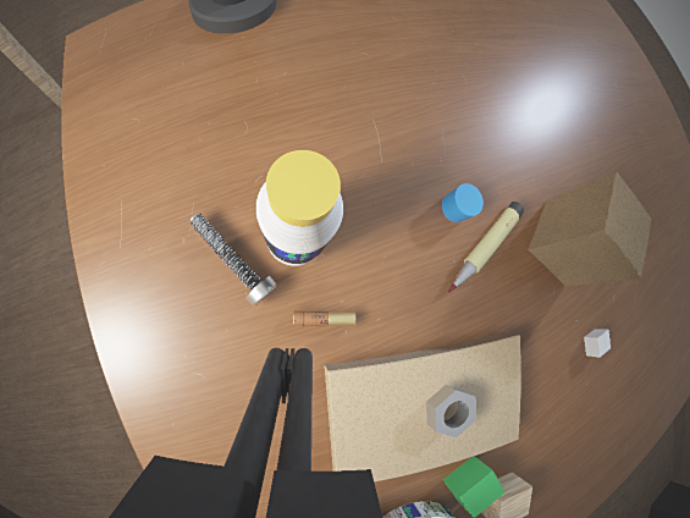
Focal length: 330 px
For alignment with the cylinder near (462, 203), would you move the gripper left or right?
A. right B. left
A. right
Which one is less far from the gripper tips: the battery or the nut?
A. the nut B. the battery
B. the battery
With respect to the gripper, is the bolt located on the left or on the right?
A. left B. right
A. left
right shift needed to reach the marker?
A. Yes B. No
A. Yes
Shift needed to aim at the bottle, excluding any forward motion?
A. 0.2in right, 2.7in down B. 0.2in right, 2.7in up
B. 0.2in right, 2.7in up
